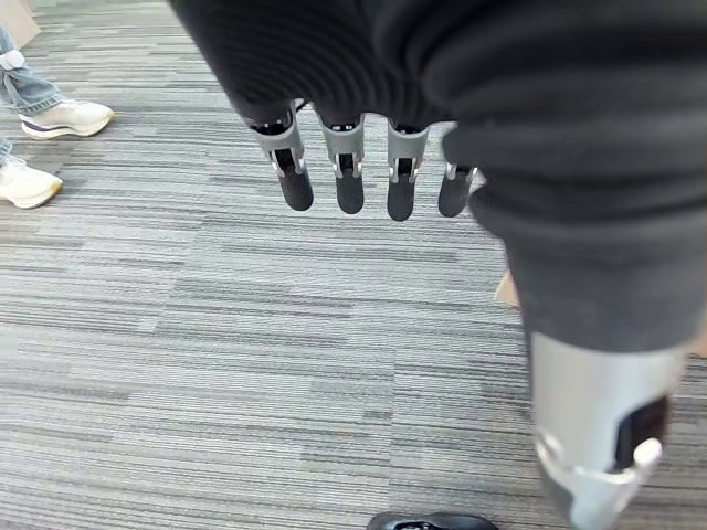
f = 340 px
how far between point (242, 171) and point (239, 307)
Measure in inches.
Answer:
14.2in
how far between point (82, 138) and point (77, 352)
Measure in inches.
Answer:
24.4in
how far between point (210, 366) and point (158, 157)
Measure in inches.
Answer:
22.7in
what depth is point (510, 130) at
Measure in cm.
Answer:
5.4cm
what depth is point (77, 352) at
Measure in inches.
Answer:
22.5in
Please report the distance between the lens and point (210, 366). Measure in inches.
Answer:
21.6in
